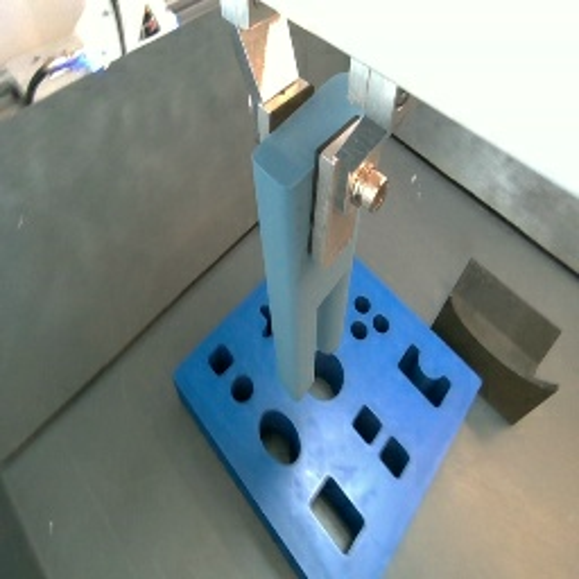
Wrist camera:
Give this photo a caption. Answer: A robot gripper holds a blue-grey two-pronged piece over a blue board with shaped holes.
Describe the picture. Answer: A metal gripper holds a blue-grey pronged piece above a blue board with variously shaped holes, with a dark curved block beside it on a grey surface.
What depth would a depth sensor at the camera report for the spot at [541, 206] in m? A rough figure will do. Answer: 0.51
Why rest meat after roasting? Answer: Resting lets the juices settle back through the meat, so it stays moist when cut.
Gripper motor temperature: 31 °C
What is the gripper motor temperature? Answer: The gripper motor temperature is 31 °C.
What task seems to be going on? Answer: Inserting a peg into a board
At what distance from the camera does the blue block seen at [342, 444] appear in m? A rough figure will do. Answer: 0.33
